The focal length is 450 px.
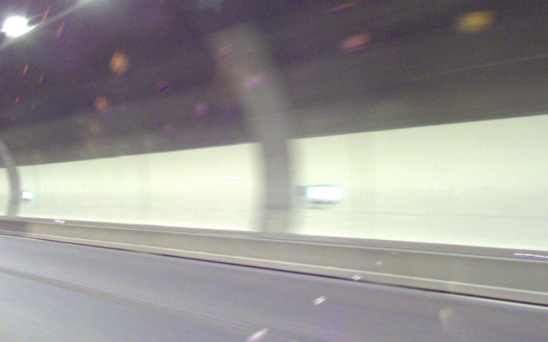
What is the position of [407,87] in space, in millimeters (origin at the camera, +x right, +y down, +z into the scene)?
(3294, -2023, 11690)

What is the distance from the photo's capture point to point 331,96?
509 inches

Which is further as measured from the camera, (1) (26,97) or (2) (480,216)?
(1) (26,97)

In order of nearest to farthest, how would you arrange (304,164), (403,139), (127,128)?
(403,139) → (304,164) → (127,128)

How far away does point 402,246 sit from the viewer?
40.0 ft

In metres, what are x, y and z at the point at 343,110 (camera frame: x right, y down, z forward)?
(1.93, -1.65, 12.95)

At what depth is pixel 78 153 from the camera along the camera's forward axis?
21193 millimetres

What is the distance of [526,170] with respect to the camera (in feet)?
35.8

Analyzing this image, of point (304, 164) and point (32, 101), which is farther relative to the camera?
point (32, 101)

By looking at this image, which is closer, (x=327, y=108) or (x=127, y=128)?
(x=327, y=108)

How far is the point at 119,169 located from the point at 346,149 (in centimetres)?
1115

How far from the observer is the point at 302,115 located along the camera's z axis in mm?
13723

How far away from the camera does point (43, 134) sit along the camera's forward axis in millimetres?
21964

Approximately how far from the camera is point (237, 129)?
15.3 m

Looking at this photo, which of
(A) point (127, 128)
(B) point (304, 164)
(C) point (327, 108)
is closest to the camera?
(C) point (327, 108)

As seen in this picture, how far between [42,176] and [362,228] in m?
19.0

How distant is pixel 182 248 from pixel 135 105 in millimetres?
9226

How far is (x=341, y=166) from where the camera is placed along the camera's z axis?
1356 centimetres

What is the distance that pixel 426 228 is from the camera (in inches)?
473

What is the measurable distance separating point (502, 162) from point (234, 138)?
8010mm

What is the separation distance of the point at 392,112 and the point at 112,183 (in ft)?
43.9

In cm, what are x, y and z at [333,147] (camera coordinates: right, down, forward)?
(172, -68, 1358)

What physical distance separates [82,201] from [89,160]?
7.39ft
